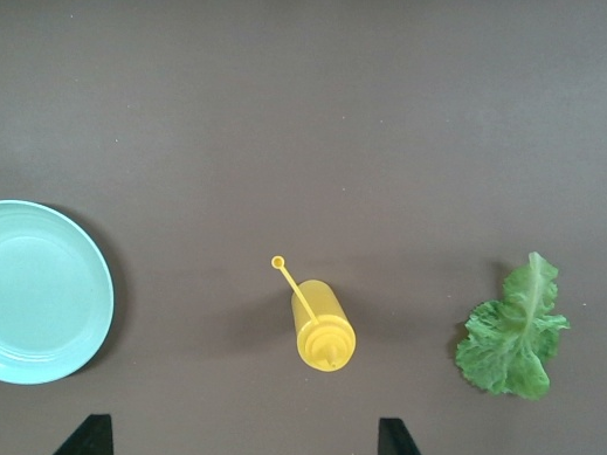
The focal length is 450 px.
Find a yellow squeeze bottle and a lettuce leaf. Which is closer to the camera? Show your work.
Yellow squeeze bottle: at (321, 329), depth ≈ 35.5 cm
Lettuce leaf: at (515, 336), depth ≈ 49.1 cm
Compare the depths: 35.5 < 49.1
Closer: yellow squeeze bottle
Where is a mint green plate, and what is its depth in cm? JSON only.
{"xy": [16, 293], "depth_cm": 49.3}
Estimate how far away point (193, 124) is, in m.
0.470
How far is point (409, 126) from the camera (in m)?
0.473
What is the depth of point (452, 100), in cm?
46.9
